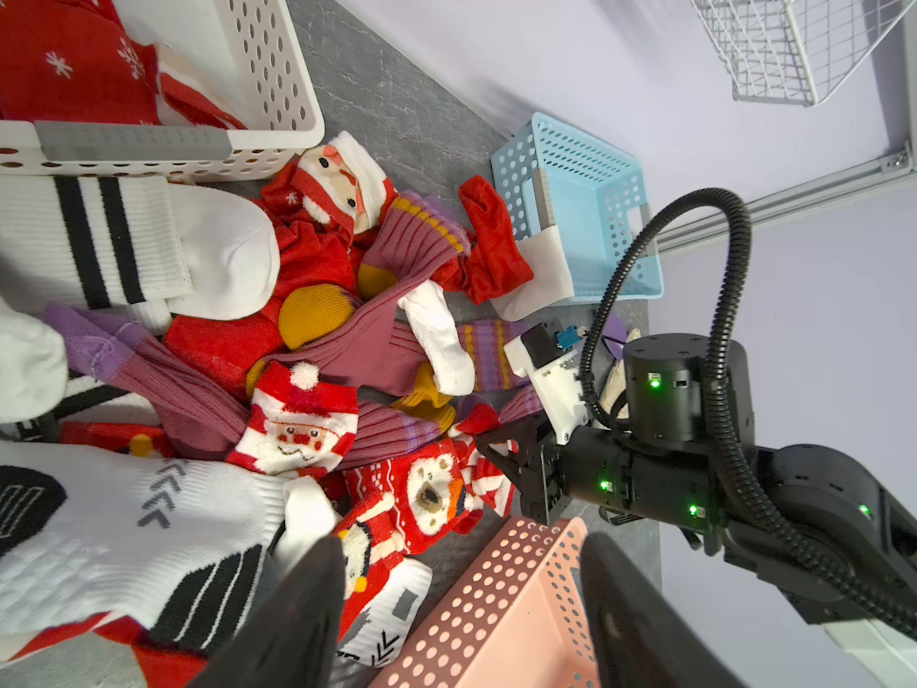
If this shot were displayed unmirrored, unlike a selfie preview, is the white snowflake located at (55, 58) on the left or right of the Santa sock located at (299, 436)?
left
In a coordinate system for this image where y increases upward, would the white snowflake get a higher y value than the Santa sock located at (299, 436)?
yes
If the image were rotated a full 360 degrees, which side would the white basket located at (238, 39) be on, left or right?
left
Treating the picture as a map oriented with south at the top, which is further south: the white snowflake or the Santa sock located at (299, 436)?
the white snowflake
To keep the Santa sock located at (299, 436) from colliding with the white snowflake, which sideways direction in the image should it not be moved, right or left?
left
